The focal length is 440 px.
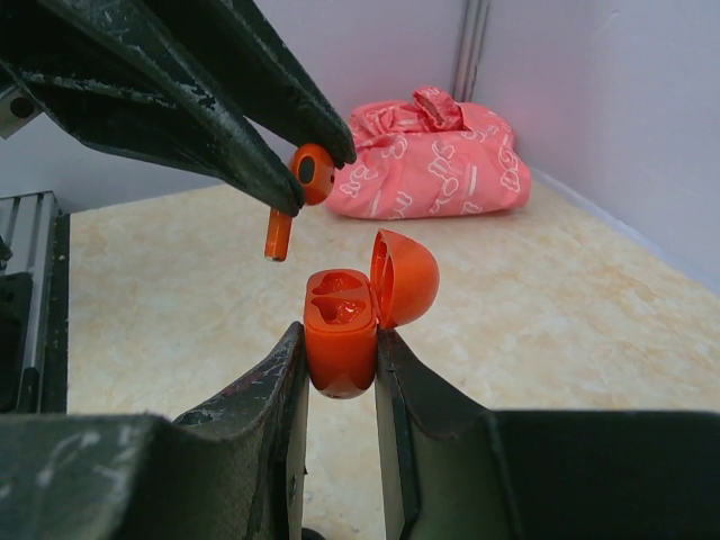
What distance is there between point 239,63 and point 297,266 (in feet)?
1.47

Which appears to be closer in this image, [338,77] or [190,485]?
[190,485]

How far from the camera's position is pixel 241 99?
11.9cm

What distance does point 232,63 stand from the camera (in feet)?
0.35

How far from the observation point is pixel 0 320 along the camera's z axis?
444 millimetres

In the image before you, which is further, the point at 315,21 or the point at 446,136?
the point at 315,21

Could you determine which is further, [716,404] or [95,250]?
[95,250]

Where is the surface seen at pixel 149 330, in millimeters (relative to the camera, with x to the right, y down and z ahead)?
(-221, 59, 460)

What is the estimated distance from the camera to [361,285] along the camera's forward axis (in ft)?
0.45

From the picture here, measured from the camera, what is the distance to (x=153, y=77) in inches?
3.54

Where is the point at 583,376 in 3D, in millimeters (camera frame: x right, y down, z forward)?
(220, 101, 431)

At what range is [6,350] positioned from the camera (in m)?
0.42

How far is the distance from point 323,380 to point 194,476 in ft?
0.26

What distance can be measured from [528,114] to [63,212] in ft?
2.56

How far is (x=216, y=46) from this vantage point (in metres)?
0.11

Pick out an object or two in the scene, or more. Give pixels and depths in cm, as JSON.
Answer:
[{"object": "matching earbud", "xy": [309, 172], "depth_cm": 10.6}, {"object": "orange-red charging case", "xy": [339, 322], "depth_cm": 12.4}]

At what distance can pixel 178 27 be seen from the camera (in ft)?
0.36

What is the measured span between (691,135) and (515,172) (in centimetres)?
20.6
